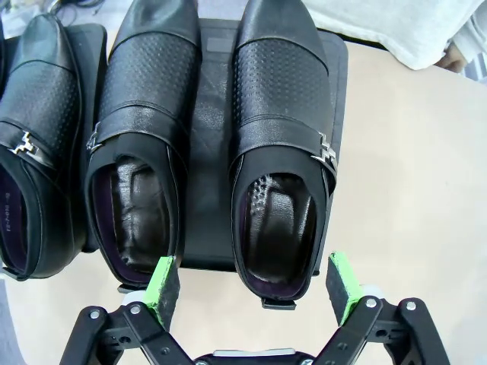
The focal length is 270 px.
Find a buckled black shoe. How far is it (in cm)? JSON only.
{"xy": [283, 169], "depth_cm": 16.3}
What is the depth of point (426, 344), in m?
0.064
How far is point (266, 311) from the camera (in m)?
0.338
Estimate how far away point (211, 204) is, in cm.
26.7
